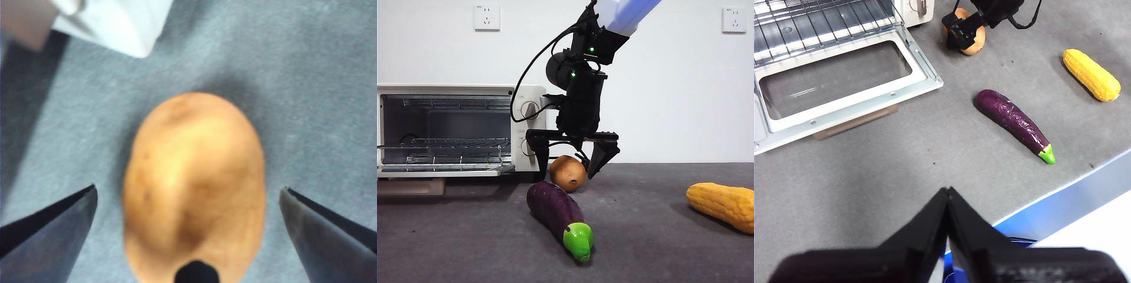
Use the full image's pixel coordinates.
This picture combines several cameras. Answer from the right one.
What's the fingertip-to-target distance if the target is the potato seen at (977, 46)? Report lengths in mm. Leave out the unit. 439
